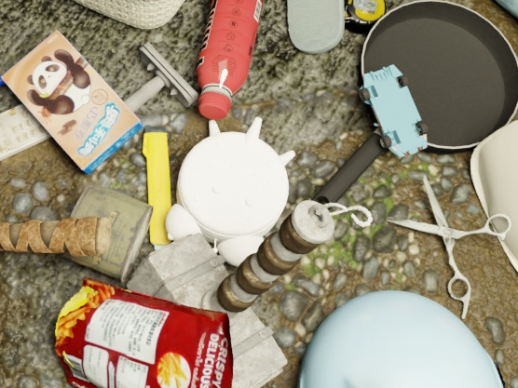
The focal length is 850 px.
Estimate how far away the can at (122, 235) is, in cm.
93.2
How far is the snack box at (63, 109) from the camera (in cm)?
98.5
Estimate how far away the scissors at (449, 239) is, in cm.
99.9
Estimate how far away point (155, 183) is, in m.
0.99
